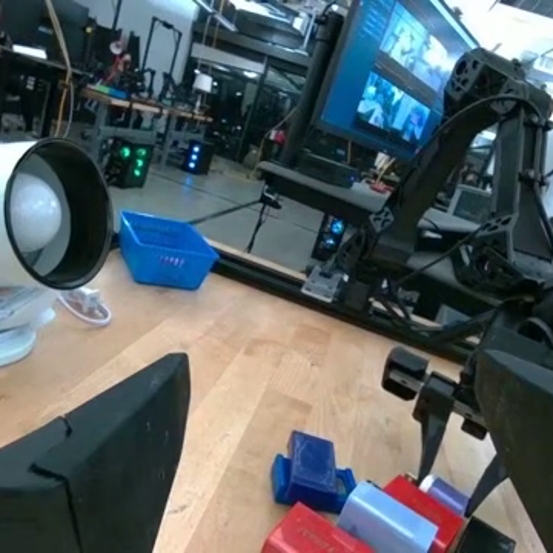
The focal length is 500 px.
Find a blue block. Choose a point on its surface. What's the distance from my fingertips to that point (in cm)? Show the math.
Where the fingertips would meet: at (331, 369), depth ~ 11.0 cm
Blue block: at (309, 483), depth ~ 33.6 cm
Ahead = object depth - fingertip depth = 33.6 - 11.0 = 22.6 cm
Right of the fingertips ~ 0.7 cm
Down from the fingertips ~ 11.7 cm
Straight-line distance = sqrt(ahead**2 + right**2 + down**2) = sqrt(22.6**2 + 0.7**2 + 11.7**2) = 25.5 cm
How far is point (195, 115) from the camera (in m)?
4.501
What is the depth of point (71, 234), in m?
0.411
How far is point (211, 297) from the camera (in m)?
0.677
